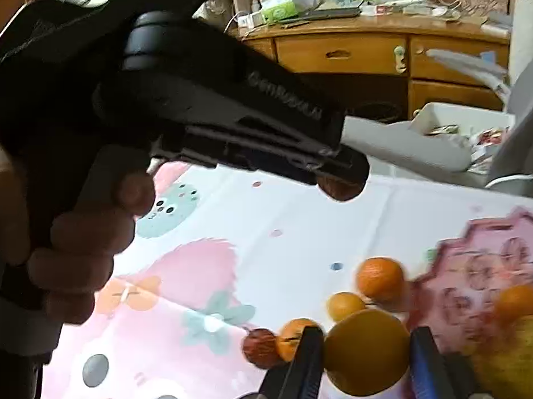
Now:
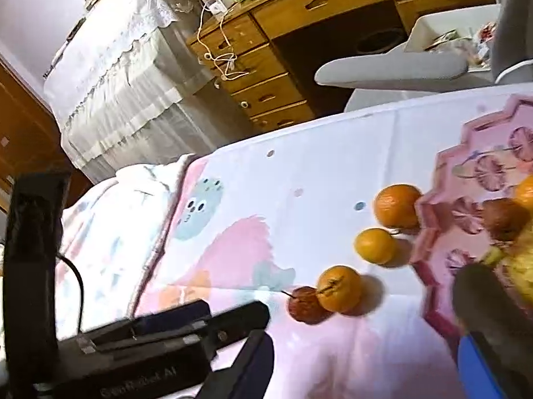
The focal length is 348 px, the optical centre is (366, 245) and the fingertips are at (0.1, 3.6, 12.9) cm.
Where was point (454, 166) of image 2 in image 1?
[451, 257]
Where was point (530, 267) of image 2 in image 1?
[506, 367]
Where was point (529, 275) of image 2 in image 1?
[504, 374]
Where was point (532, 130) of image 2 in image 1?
[525, 243]
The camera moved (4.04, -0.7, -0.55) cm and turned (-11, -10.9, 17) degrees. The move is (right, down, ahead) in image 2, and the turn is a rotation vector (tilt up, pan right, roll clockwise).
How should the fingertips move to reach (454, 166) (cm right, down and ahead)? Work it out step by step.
In image 1: (451, 257)
Lens distortion: small
Without the rotation = (451, 257) rotated by (11, 10.9, -17) degrees = (517, 151)
Disparity in x = 517 - 454 = 63 px
Pixels from centre = 517 - 366 = 151 px
Depth = (focal length * move right - pixels from centre * move ahead) / disparity = (348 * 4.04 - 151 * (-0.55)) / 63 = (1405.92 - (-83.05)) / 63 = 1488.97 / 63 = 23.6 cm
Right of the camera: about 6.3 cm
Down from the camera: about -5.6 cm
Offset = (right, down, depth) - fingertips = (6.3, -5.6, 23.6) - (0.1, 3.6, 12.9) = (6.2, -9.2, 10.7) cm
Between the fingers? no
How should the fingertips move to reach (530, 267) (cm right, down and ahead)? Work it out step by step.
In image 1: (506, 367)
Lens distortion: too large to triangulate
Depth: about 18.7 cm
Right of the camera: about 9.6 cm
Down from the camera: about 1.3 cm
Offset = (right, down, depth) - fingertips = (9.6, 1.3, 18.7) - (0.1, 3.6, 12.9) = (9.5, -2.3, 5.8) cm
Between the fingers? no
